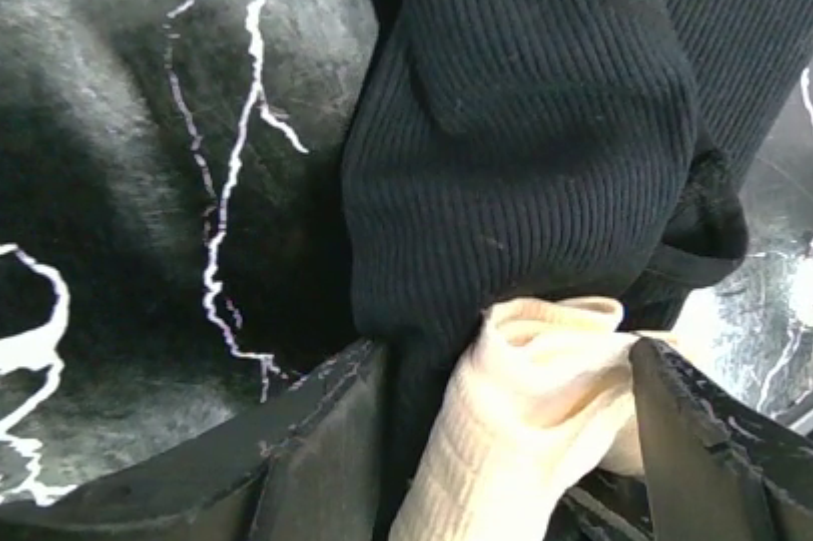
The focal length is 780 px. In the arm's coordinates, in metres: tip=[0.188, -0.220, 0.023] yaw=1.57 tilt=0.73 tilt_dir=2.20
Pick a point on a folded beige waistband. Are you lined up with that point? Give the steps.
Folded beige waistband: at (487, 489)
Going straight down, the gripper lands at: (509, 347)
Error right in the image: about -0.020 m
Error up in the image: about -0.009 m
Image right, in the arm's axes = (cos(yaw), sin(yaw)) = (cos(1.57), sin(1.57)) = (0.001, 1.000)
Image up, in the arm's axes = (-sin(yaw), cos(yaw)) = (-1.000, 0.001)
Move = error right * image right + error up * image up = -0.020 * (0.001, 1.000) + (-0.009) * (-1.000, 0.001) = (0.009, -0.020) m
Target = tip + move = (0.188, -0.220) + (0.009, -0.020) = (0.197, -0.240) m
Length of the move = sqrt(0.009^2 + (-0.020)^2) = 0.022 m
Lined up (within 0.02 m)? 0.022 >= 0.02, so no
